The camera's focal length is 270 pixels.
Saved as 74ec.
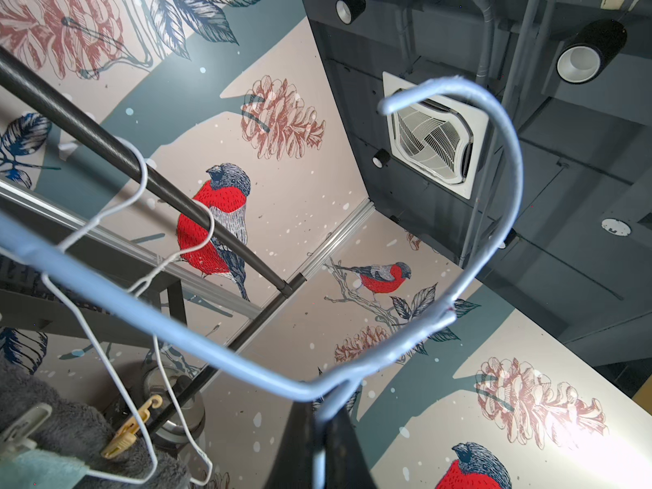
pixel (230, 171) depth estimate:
0.591 m
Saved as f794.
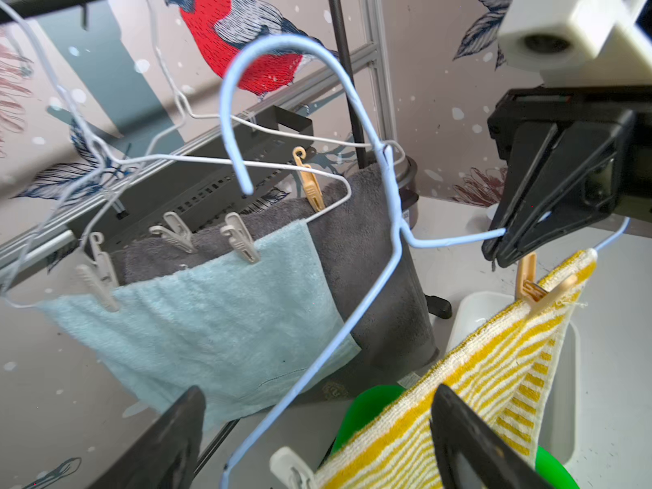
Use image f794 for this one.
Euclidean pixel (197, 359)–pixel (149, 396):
0.128 m
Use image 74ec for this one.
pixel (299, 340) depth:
0.867 m
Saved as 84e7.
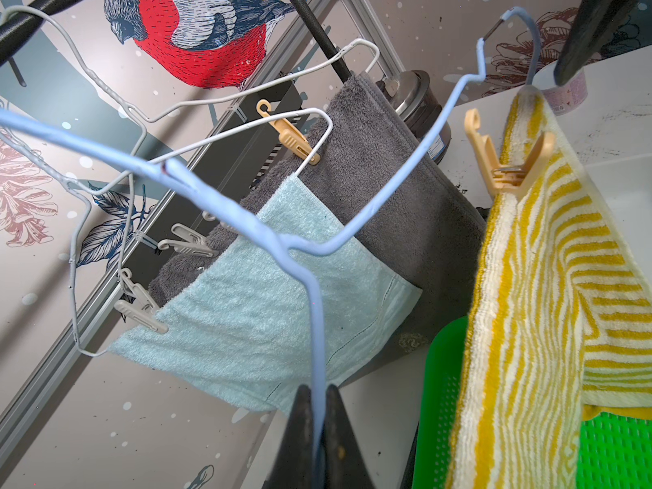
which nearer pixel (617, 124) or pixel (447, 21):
pixel (617, 124)
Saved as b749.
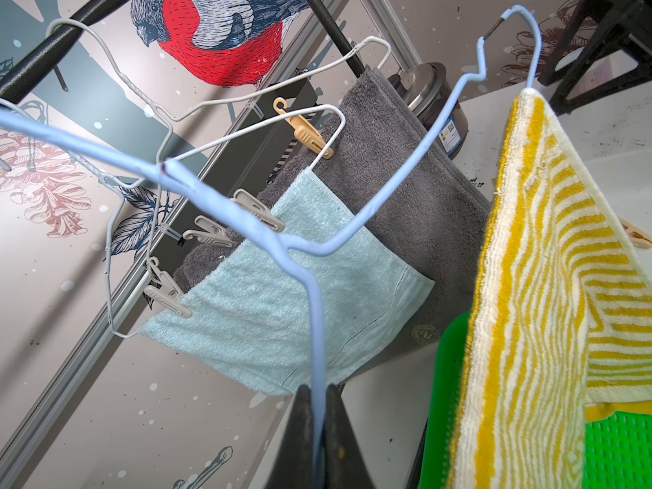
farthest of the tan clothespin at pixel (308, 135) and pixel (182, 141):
pixel (182, 141)
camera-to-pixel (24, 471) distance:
0.417 m
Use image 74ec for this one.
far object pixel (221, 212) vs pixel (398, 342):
pixel (221, 212)
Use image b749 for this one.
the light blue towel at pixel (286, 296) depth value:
0.332 m
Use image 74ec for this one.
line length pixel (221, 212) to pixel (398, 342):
0.608 m
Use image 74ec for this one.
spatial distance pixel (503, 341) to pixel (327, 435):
0.756 m
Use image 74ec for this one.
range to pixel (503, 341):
0.678 m
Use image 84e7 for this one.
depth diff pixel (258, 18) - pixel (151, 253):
0.136 m
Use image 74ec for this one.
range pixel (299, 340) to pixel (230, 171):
0.527 m
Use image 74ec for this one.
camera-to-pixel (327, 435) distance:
0.074 m
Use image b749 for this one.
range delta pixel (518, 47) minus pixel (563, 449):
0.460 m
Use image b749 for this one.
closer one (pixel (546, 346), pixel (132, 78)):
pixel (546, 346)
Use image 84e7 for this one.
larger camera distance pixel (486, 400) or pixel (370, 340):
pixel (370, 340)
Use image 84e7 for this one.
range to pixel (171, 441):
0.536 m
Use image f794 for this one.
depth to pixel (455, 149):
0.799 m
